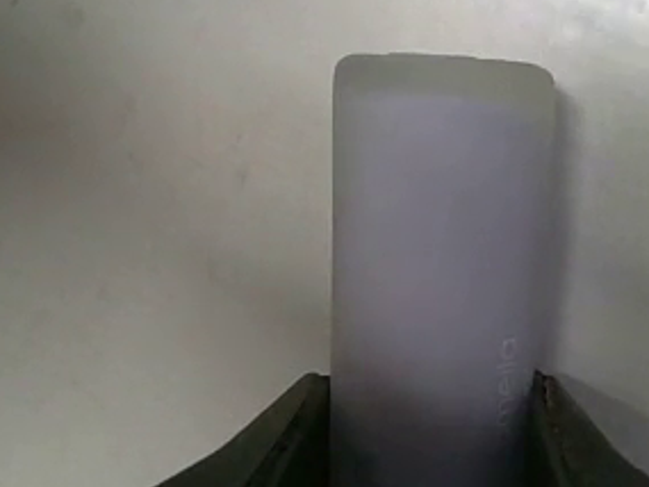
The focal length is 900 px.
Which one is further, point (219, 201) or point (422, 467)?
point (219, 201)

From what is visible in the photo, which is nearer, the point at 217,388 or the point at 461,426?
the point at 461,426

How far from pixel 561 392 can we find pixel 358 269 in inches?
1.47

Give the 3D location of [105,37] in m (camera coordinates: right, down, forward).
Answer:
(-0.037, -0.035, 0.165)

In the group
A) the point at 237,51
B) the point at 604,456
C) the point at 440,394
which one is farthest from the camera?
the point at 237,51

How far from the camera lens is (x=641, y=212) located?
0.136 m

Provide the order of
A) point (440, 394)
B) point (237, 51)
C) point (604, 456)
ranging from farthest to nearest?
1. point (237, 51)
2. point (440, 394)
3. point (604, 456)

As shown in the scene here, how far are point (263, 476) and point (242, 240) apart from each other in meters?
0.067

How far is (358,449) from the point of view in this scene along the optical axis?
0.131m

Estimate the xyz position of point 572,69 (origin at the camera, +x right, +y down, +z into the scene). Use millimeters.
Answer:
(38, -27, 136)

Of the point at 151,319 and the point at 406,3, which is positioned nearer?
the point at 406,3

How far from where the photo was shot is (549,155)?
12.7 cm

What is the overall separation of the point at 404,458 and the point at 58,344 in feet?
0.270

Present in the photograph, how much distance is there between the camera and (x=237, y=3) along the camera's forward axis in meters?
0.155

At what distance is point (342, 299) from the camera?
13.0 centimetres

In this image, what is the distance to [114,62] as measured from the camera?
0.165 m

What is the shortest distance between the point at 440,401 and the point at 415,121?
0.039 m

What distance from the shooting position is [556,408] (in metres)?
0.123

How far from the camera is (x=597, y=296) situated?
0.141 metres

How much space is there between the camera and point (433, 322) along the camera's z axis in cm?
12.2

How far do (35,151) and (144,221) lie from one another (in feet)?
0.081

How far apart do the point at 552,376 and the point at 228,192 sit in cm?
6.5

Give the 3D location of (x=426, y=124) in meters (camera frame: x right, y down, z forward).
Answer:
(0.014, -0.015, 0.117)
